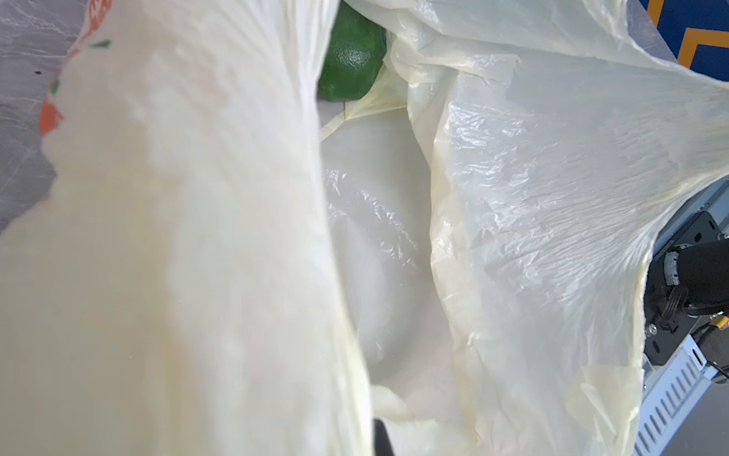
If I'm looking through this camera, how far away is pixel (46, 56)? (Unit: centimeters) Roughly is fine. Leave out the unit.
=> 26
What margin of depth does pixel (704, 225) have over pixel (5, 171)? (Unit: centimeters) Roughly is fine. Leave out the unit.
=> 20
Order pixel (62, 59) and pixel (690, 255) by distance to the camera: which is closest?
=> pixel (62, 59)
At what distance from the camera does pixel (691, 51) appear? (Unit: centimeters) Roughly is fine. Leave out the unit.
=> 57
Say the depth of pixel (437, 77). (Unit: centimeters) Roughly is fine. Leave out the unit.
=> 24
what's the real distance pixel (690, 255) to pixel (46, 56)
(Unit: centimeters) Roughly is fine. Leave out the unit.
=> 56
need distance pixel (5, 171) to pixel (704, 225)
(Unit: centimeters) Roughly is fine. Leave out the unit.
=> 65
